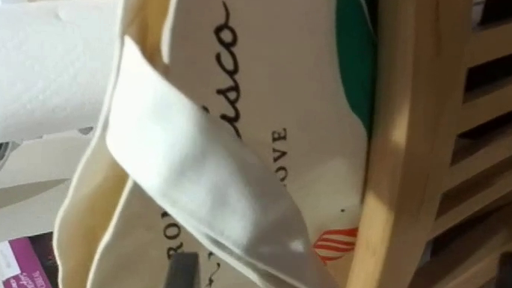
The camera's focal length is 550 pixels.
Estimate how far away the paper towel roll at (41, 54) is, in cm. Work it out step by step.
Actual span ≈ 13.2 cm
Edge pixels: (36, 2), (50, 133)
Span in pixels = √((50 - 36)² + (133 - 2)²) = 132 px
Distance from the camera = focal length · actual span / span in pixels = 550 · 13.2 / 132 = 55.0 cm
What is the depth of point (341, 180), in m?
0.33
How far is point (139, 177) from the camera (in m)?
0.17
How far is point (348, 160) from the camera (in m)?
0.33
